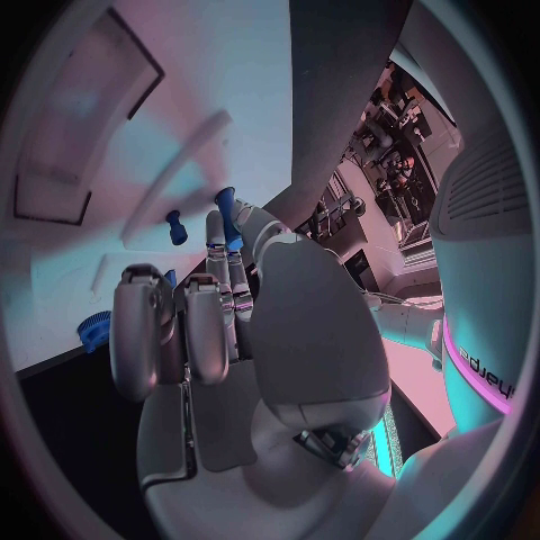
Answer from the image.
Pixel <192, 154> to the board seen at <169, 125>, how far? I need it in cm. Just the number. 2.2
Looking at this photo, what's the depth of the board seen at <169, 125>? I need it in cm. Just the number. 5.4
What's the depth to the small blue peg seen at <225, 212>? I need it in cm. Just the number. 12.6
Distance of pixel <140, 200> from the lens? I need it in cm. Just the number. 7.6
